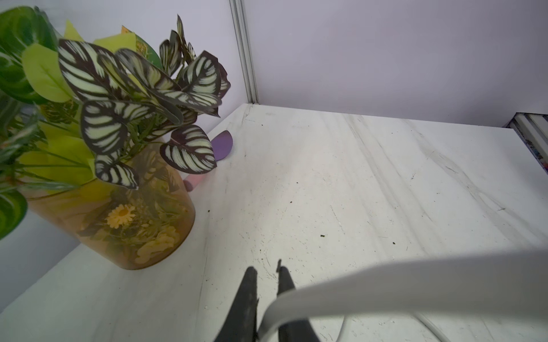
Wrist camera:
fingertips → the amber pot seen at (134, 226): 232 mm
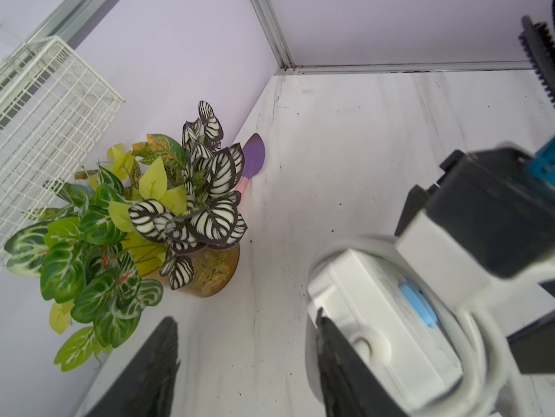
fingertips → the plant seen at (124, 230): 257 mm
